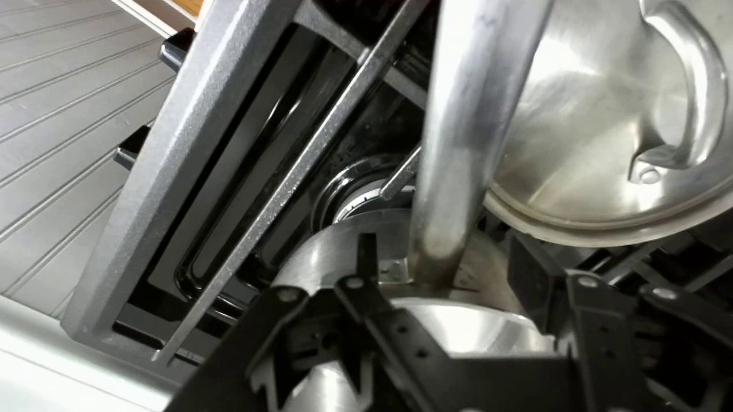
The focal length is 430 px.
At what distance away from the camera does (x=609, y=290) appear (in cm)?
12.1

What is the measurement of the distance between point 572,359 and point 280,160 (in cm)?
22.1

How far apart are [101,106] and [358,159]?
586 millimetres

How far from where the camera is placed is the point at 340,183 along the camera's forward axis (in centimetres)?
31.5

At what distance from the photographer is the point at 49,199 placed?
51.8 cm

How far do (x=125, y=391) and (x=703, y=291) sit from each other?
492 mm

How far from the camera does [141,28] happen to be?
0.951m

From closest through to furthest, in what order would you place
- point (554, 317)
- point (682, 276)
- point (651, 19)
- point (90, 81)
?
point (554, 317)
point (651, 19)
point (682, 276)
point (90, 81)

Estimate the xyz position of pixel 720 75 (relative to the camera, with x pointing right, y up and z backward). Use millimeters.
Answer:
(133, 49, -160)

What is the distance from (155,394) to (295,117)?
0.329 m

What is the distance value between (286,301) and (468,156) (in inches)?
2.94

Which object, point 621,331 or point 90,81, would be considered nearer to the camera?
point 621,331

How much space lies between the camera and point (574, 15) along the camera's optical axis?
0.621 ft

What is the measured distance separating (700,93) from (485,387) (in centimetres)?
15.3

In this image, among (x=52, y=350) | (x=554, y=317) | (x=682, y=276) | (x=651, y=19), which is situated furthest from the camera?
(x=52, y=350)

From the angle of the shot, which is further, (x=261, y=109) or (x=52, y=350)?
(x=52, y=350)

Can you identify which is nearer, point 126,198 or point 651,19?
point 651,19

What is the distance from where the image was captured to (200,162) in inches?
9.81

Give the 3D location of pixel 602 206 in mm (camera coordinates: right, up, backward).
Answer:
(135, 0, -244)

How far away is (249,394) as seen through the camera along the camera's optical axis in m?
0.088

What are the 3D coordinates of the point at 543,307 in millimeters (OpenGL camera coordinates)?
(60, -35, -143)

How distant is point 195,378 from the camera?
0.087 m

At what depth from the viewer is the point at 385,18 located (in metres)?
0.215
